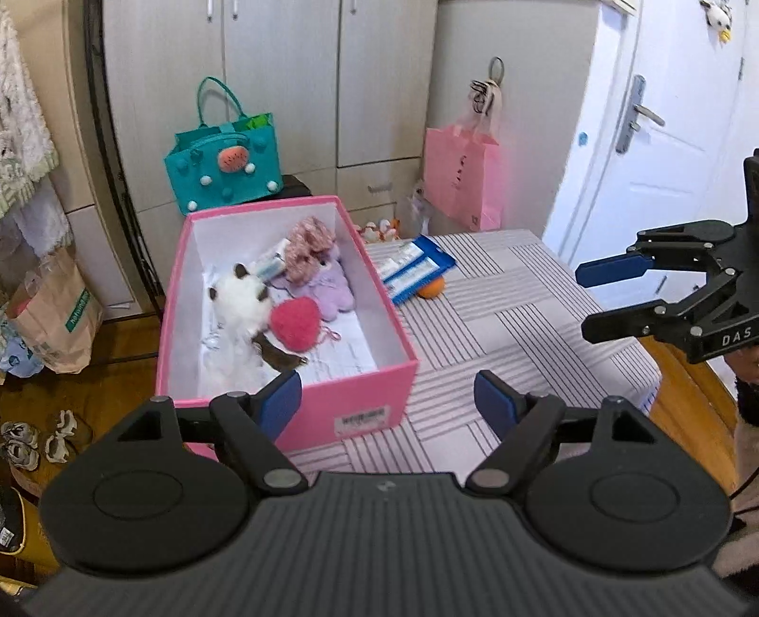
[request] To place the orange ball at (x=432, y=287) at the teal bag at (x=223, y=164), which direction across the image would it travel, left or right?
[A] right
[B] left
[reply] B
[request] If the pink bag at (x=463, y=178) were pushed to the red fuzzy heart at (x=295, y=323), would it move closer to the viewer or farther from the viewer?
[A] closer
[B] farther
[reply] A
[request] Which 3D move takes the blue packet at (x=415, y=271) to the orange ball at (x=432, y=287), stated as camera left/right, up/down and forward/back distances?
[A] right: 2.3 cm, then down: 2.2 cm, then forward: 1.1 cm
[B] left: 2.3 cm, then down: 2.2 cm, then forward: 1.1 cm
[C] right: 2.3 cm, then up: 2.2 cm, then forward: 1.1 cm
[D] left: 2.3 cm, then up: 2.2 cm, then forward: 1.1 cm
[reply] A
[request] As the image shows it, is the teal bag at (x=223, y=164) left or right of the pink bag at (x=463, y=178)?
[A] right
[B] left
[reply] B
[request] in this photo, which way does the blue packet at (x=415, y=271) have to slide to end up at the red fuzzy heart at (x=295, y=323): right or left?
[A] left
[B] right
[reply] A
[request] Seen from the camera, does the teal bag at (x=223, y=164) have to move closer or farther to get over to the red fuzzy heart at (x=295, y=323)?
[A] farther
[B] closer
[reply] B
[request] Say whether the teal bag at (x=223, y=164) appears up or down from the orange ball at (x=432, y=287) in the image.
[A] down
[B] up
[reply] B
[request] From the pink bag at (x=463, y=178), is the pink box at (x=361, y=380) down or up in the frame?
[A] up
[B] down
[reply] B
